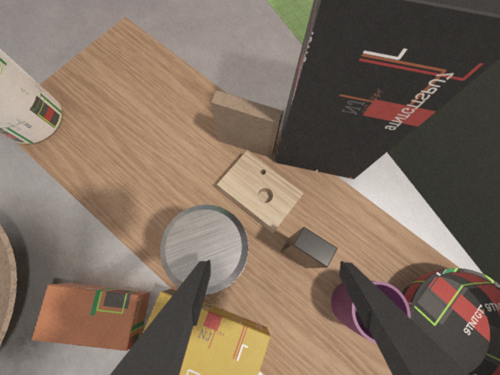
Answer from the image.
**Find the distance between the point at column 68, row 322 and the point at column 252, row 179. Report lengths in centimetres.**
20.8

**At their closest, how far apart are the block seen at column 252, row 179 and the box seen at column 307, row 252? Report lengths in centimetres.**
1.6

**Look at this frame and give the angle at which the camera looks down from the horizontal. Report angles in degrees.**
74

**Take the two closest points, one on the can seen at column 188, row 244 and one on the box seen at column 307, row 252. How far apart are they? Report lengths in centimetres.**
3.5

